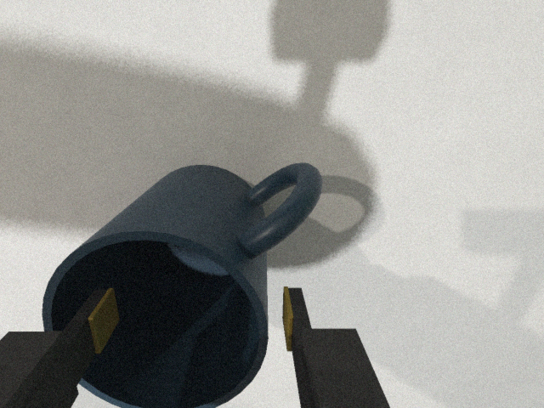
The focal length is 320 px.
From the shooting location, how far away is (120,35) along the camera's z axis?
15.7 centimetres

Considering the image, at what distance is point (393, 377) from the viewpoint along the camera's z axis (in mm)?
235

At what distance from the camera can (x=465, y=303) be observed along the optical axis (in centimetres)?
21.5

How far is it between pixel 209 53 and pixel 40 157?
4.49 inches

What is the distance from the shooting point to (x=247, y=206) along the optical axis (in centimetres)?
15.1

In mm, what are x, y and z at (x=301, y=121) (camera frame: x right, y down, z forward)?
(16, -45, 174)

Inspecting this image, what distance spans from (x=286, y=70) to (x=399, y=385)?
0.230 meters

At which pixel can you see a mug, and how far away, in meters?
(180,291), 0.182 meters

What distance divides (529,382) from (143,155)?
307 mm

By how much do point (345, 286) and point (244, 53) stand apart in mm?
152

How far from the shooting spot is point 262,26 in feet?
0.518

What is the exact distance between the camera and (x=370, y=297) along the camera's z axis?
0.212 m

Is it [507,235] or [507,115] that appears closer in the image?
[507,115]

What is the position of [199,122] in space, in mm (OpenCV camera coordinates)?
(-40, -45, 172)

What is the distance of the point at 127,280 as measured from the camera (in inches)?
6.12

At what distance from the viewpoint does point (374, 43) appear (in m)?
0.162
